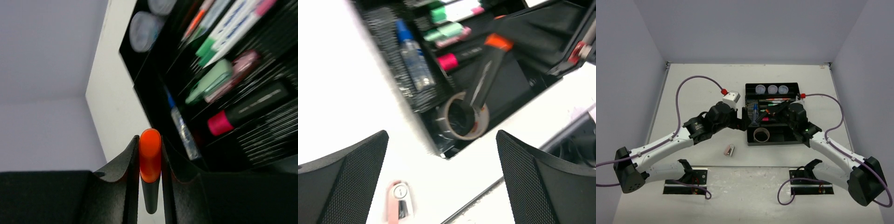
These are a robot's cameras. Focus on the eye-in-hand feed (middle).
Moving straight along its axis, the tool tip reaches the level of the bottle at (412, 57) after 0.198 m.
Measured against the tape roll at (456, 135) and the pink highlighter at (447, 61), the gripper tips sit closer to the tape roll.
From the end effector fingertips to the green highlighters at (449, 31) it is 0.262 m.
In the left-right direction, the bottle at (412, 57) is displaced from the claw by 0.055 m to the left.
